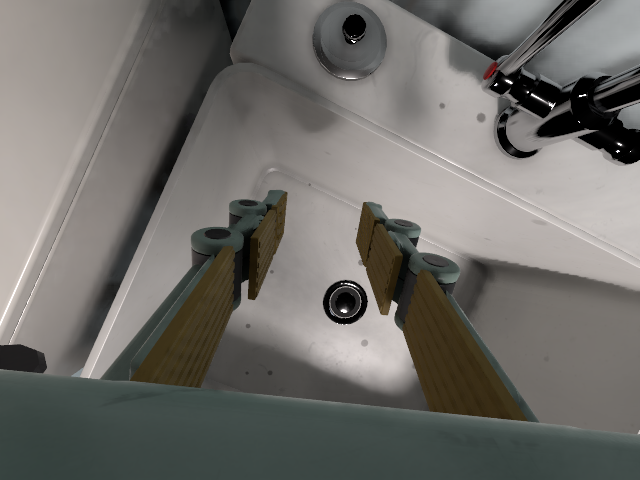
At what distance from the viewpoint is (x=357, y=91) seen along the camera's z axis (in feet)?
0.915

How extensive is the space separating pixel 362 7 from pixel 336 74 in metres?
0.063

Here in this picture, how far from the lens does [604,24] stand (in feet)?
0.772

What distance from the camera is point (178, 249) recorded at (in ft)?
1.114

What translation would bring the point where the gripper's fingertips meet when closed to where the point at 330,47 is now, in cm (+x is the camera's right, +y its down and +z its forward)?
(0.8, -16.2, 6.7)

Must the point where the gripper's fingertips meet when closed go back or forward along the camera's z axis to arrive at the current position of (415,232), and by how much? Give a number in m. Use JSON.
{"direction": "back", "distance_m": 0.032}

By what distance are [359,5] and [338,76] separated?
0.065 metres

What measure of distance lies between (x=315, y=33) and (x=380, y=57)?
6.1 centimetres

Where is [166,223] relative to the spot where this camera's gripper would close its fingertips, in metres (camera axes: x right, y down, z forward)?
(-0.145, -0.008, 0.083)

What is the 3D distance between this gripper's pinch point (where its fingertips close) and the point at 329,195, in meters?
0.400

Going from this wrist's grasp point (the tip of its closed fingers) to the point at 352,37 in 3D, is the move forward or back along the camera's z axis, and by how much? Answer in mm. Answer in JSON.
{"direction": "forward", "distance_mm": 52}

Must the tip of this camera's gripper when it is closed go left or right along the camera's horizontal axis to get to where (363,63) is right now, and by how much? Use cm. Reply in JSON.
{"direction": "right", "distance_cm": 3.7}

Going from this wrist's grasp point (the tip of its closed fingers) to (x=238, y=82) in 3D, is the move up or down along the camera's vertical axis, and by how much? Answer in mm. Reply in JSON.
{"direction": "up", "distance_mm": 139}

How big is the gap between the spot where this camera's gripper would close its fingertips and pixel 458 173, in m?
0.172

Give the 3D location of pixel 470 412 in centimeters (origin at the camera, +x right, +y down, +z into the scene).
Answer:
(3.8, 4.3, 7.6)

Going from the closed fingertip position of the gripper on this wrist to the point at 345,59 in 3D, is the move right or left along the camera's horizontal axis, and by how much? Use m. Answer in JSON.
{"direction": "right", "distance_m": 0.021}

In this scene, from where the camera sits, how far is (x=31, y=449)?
2.4 centimetres

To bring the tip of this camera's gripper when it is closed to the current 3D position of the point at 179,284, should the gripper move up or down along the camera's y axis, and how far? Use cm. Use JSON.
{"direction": "down", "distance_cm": 2.3}

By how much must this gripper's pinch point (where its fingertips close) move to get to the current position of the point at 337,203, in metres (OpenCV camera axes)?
(0.033, -0.064, 0.394)

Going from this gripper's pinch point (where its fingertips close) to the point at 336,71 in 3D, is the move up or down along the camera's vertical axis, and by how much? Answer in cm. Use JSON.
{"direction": "up", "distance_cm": 14.3}
